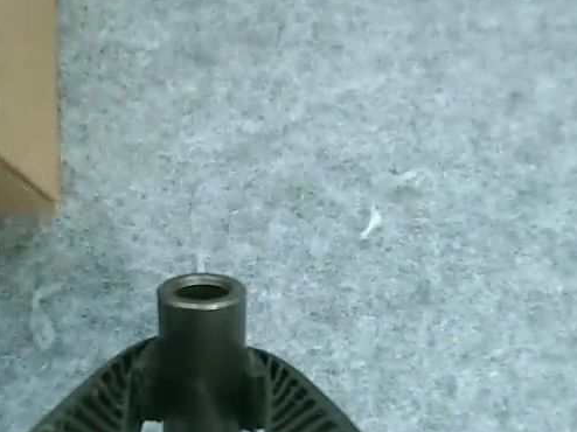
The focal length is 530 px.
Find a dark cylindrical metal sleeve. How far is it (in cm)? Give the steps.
Location: (202, 354)
Opposite edges: (158, 364), (247, 364)
Size in the image = 247 − 158 = 89 px
True size ≈ 1.9 cm
Distance = focal length × true size ÷ size in the image = 530 × 1.9 ÷ 89 = 11.3 cm
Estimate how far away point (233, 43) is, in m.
0.188
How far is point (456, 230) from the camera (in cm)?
17.2
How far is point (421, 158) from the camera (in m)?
0.177
